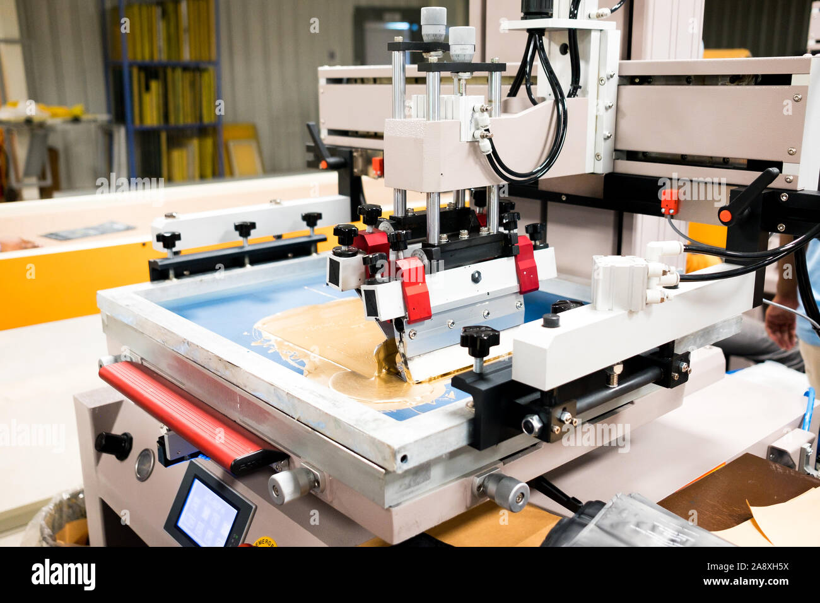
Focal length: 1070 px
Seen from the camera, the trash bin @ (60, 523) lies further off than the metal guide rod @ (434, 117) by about 1.9 feet.
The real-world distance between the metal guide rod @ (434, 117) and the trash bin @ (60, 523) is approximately 3.5 feet.
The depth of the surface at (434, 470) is 4.0 feet.
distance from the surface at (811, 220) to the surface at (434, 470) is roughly 1.9 feet
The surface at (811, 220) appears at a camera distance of 4.4 feet.
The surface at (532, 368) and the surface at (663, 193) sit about 1.5 feet from each other.
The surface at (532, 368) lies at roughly 3.9 feet from the camera.
